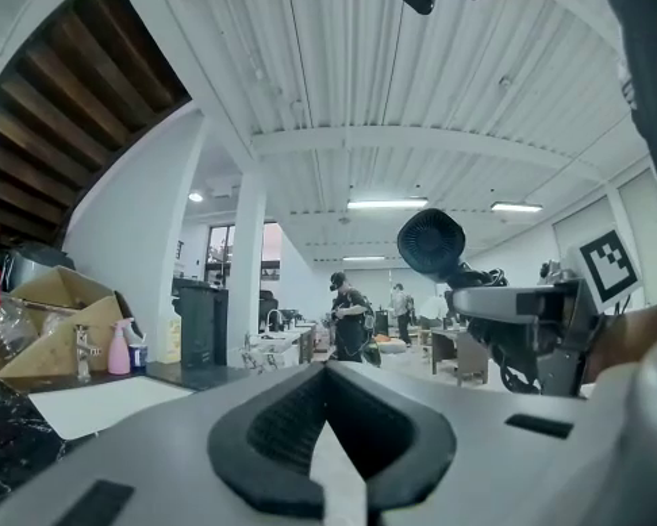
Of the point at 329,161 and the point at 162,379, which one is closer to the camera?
the point at 162,379

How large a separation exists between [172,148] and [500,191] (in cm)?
453.2

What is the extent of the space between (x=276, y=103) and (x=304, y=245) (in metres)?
3.044

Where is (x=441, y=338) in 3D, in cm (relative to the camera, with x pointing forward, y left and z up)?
(286.6, -175.8, -118.3)

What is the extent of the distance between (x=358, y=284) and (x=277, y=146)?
11.452 feet

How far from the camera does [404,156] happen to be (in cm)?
227.9

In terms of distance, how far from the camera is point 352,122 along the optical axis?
179.4 centimetres

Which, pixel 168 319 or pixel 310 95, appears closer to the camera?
pixel 168 319

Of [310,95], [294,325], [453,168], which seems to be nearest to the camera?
[310,95]

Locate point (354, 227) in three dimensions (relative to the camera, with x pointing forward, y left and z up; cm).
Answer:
(410.5, -54.1, 71.7)

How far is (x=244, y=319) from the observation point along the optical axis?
1.754 meters

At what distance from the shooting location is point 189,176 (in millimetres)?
1229

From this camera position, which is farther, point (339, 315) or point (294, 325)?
point (294, 325)

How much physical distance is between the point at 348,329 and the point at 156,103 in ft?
9.144

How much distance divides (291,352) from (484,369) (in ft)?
7.777

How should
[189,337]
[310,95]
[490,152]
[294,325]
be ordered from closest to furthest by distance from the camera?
[189,337] < [310,95] < [490,152] < [294,325]

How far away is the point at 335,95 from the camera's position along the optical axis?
1489mm

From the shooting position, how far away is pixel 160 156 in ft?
4.085

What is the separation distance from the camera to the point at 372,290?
4.615 m

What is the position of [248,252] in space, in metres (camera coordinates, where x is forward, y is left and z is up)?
(1.902, 0.785, 0.104)

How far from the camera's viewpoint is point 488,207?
11.038 ft

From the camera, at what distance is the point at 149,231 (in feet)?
3.549

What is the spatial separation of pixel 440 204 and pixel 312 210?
2325 millimetres
